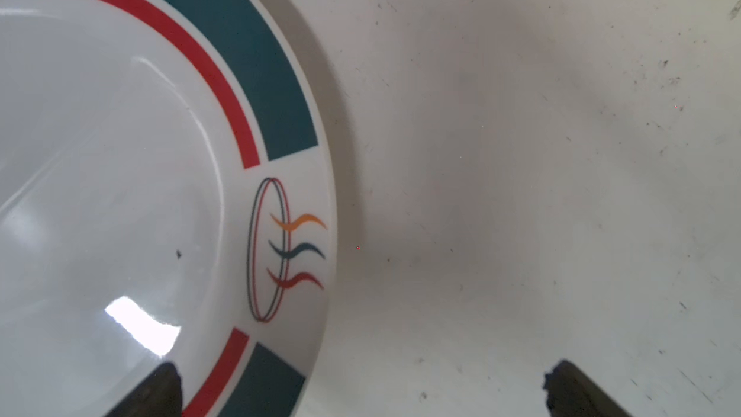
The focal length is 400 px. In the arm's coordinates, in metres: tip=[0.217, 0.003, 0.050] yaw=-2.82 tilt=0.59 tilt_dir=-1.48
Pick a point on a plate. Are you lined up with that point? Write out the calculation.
Plate: at (66, 210)
Where the gripper would land: (339, 329)
Offset right in the image ≈ -0.085 m
Offset up in the image ≈ 0.038 m
Image right, in the arm's axes = (cos(yaw), sin(yaw)) = (cos(-2.82), sin(-2.82)) = (-0.949, -0.316)
Image up, in the arm's axes = (-sin(yaw), cos(yaw)) = (0.316, -0.949)
Move = offset right × image right + offset up × image up = -0.085 × (-0.949, -0.316) + 0.038 × (0.316, -0.949) = (0.093, -0.009) m
New position = tip + move = (0.217, 0.003) + (0.093, -0.009) = (0.310, -0.006) m
Length of the move = √(0.093² + (-0.009)²) = 0.093 m
Lined up (within 0.02 m)? 0.093 ≥ 0.02, so no
